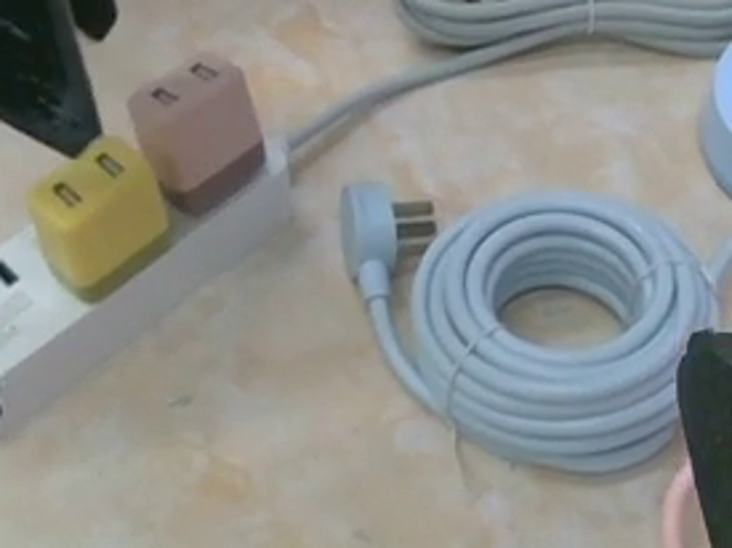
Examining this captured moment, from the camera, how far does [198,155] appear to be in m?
0.41

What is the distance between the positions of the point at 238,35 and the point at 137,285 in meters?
0.17

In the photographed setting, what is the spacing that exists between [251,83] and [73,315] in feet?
0.52

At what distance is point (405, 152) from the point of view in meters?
0.49

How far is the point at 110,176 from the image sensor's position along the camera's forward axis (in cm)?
38.7

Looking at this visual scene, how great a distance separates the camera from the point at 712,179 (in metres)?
0.48

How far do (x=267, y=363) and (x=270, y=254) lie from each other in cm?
5.2

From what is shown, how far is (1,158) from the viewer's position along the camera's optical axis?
49.8cm

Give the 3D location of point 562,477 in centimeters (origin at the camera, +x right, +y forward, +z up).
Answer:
(6.8, 40.3, -7.0)

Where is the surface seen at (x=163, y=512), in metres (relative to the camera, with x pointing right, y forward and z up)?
(-0.069, 0.399, -0.081)

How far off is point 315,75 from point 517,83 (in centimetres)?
9.2

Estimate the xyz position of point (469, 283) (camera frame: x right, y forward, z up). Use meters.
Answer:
(0.036, 0.404, -0.003)

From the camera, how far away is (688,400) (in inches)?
5.85

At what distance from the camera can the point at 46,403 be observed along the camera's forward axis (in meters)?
0.42

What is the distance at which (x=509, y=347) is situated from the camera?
38.6cm

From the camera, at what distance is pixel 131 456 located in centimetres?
41.1
